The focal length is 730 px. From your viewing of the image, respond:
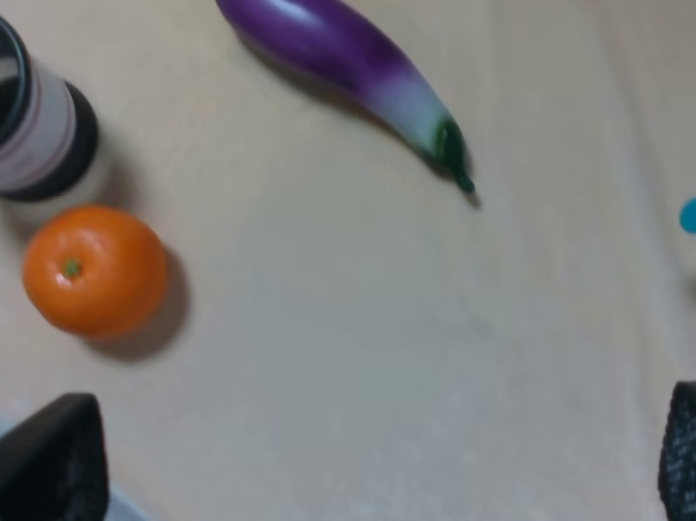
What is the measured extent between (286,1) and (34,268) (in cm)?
20.2

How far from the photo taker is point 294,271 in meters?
0.44

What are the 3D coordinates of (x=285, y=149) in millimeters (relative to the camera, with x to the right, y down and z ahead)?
(-39, -69, 455)

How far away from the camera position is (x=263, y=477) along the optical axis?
428 millimetres

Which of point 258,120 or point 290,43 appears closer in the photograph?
point 290,43

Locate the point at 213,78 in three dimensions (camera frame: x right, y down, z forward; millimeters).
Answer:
(-85, -115, 463)

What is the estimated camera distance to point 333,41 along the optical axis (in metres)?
0.41

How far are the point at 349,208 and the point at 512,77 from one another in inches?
5.16

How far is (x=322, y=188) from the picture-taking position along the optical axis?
1.478 ft

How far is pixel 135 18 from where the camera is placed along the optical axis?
47.0 cm

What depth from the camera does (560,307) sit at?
0.43m

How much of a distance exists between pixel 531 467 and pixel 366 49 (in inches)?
10.16

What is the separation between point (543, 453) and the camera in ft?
1.39

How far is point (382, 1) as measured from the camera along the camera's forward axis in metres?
0.46

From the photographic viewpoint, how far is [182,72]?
0.46 meters

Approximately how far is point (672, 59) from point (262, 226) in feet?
0.90

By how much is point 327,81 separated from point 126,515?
27.7 centimetres

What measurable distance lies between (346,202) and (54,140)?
16.9 centimetres

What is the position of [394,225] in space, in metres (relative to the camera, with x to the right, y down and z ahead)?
(0.028, -0.022, 0.445)
